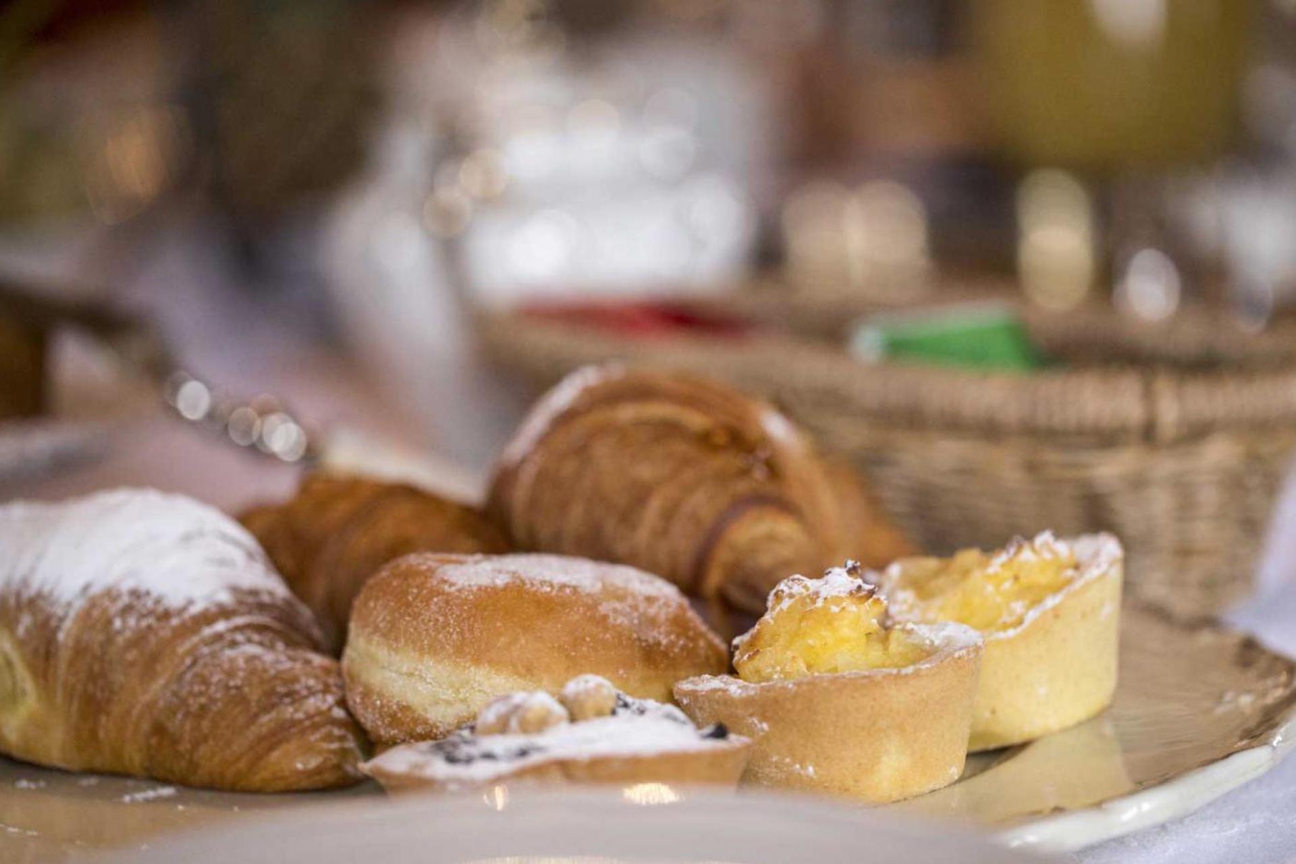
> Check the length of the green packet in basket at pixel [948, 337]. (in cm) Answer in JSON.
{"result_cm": 6.8}
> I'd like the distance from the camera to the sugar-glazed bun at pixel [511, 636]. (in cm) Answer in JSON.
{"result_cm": 50.5}
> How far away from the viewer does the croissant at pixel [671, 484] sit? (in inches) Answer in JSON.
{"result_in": 23.2}
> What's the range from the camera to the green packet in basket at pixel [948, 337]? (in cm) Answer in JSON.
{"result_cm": 80.2}
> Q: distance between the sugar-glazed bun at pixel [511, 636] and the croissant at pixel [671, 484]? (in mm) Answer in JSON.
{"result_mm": 99}
